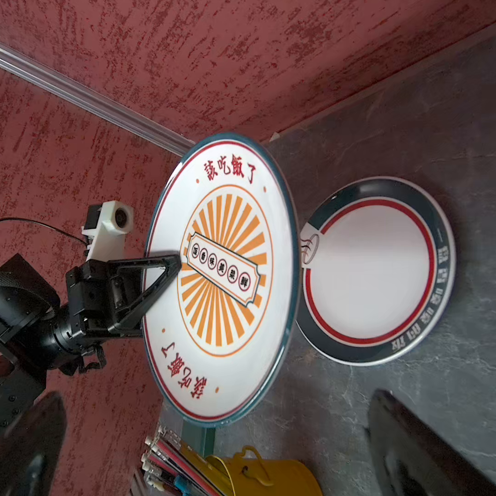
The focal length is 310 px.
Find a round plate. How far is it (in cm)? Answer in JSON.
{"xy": [377, 245], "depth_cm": 35.2}
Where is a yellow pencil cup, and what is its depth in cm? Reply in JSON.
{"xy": [276, 487], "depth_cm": 30.3}
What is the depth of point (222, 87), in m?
0.553
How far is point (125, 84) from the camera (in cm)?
62.7
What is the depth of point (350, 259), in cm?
37.8
